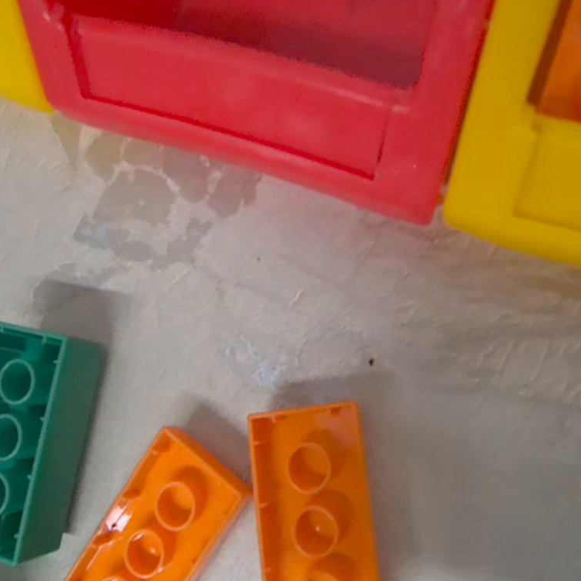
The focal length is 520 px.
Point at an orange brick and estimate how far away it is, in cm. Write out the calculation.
Location: (310, 480)
Edges: (260, 546), (374, 533)
Apparent size = sqrt((374 - 260)^2 + (546 - 533)^2) = 115 px
Real size: about 3.2 cm
Distance from the camera = focal length * real size / apparent size = 520 * 3.2 / 115 = 14.5 cm
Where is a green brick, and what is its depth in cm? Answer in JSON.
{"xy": [37, 374], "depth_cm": 16.0}
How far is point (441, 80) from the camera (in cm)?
10.6
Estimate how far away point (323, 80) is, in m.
0.122
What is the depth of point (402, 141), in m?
0.117
